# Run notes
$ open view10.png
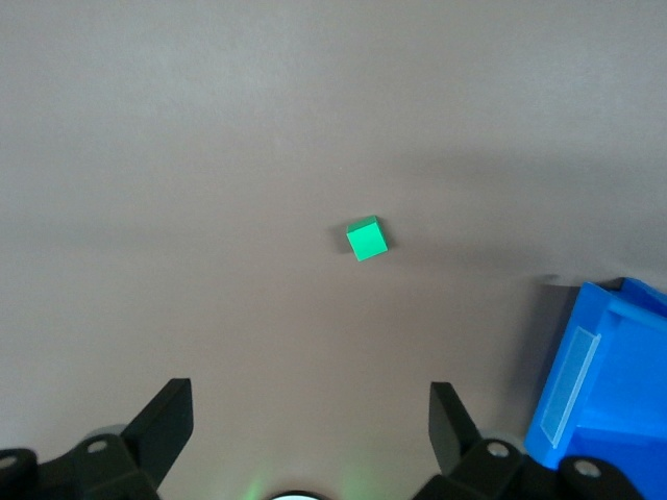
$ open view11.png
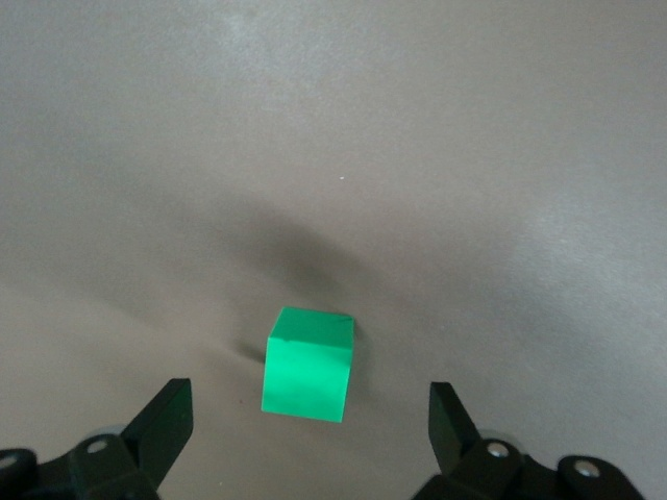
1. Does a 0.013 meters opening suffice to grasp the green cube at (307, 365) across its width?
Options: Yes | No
No
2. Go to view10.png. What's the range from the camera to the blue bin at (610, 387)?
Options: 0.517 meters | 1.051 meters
0.517 meters
